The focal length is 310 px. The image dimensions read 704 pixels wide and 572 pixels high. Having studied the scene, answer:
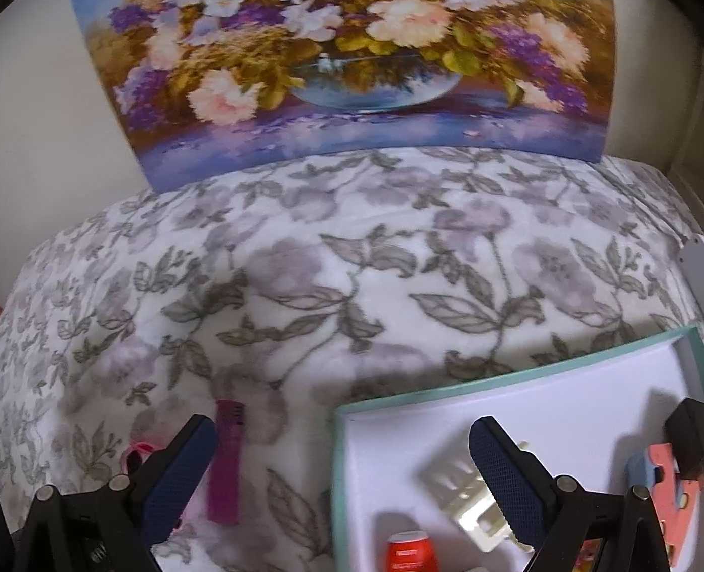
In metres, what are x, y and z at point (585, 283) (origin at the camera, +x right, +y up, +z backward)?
(0.184, 0.009, -0.194)

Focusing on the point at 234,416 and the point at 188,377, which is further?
the point at 188,377

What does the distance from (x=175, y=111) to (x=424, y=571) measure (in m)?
0.453

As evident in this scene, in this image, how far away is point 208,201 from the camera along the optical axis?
1.028ft

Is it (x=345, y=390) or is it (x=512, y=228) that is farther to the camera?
(x=512, y=228)

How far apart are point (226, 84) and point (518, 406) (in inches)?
15.06

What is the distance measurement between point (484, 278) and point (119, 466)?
0.316m

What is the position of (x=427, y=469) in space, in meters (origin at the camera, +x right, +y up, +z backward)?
(0.043, -0.098, -0.143)

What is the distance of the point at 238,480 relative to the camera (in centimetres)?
15.3

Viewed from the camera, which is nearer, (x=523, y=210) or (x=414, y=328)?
(x=414, y=328)

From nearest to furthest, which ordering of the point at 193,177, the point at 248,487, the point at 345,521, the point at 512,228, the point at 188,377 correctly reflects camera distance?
the point at 345,521 → the point at 248,487 → the point at 188,377 → the point at 512,228 → the point at 193,177

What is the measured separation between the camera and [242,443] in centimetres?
16.6

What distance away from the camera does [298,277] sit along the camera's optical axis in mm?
223

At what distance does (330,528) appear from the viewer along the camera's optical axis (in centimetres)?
13.2

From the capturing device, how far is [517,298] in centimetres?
19.6

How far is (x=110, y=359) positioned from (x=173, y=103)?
0.283 metres

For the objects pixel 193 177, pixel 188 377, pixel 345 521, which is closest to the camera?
pixel 345 521

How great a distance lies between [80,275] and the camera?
0.993 feet

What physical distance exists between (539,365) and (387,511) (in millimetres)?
129

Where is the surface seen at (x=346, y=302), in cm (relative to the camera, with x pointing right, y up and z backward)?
(-0.4, -1.1, -21.2)

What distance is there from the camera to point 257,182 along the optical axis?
31.5cm

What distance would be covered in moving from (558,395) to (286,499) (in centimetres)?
17.7

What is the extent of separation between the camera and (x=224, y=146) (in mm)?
315
